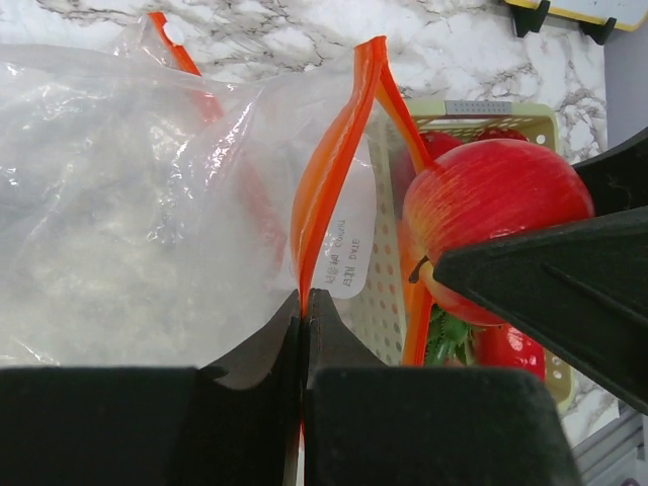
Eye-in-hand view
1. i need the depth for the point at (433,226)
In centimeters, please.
15.6 cm
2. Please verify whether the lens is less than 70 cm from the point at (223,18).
yes
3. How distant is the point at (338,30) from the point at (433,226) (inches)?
10.4 in
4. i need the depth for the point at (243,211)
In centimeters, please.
30.8 cm
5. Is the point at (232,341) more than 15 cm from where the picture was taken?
yes
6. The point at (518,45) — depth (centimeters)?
46.4 cm
